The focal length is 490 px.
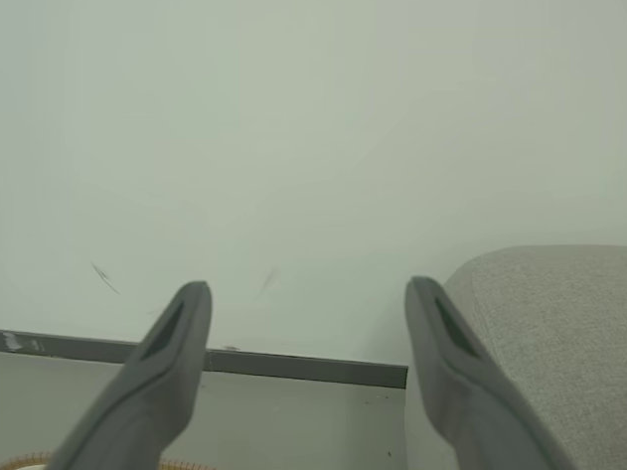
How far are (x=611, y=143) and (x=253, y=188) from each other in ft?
1.27

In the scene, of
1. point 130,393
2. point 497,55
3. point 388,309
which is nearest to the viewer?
point 130,393

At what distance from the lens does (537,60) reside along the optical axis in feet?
1.67

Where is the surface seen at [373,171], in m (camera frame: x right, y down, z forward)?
(0.068, -0.072, 0.582)

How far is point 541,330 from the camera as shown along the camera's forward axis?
1.163 ft

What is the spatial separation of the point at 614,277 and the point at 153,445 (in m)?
0.41

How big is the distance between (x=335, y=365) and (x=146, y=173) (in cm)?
38.3

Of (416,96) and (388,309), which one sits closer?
(416,96)

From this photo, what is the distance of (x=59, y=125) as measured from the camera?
0.60 metres

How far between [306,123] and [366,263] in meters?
0.19

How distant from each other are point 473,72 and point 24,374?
76.5 centimetres

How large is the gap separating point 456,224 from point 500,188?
62 mm

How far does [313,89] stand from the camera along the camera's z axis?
1.792ft

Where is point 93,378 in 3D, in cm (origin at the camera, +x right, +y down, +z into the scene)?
(-34.7, 22.6, 74.8)

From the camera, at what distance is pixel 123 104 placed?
57.8 cm

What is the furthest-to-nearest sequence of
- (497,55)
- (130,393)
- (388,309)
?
(388,309) > (497,55) > (130,393)

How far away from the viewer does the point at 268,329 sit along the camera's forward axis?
717 millimetres

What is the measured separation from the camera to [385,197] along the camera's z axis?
597 millimetres

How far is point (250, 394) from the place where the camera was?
0.73 meters

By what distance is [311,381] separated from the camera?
75.4cm

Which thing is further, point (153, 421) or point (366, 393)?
point (366, 393)

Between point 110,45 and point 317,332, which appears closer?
point 110,45

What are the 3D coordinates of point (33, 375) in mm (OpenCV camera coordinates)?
(-448, 223, 749)
